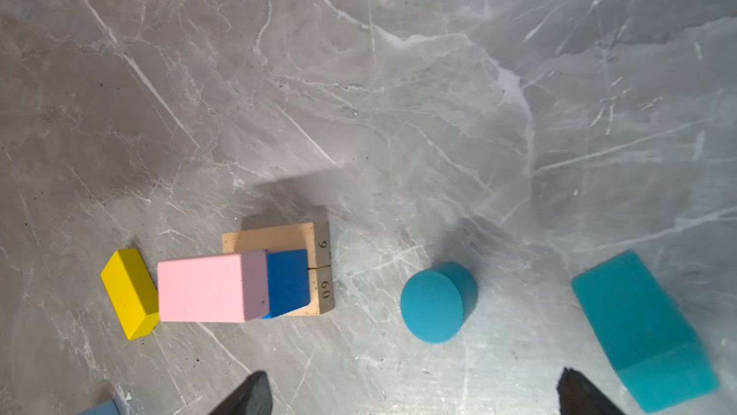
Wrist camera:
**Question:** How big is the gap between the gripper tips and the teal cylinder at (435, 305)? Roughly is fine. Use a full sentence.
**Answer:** Measured from the fingertips, the teal cylinder at (435, 305) is 2 in away.

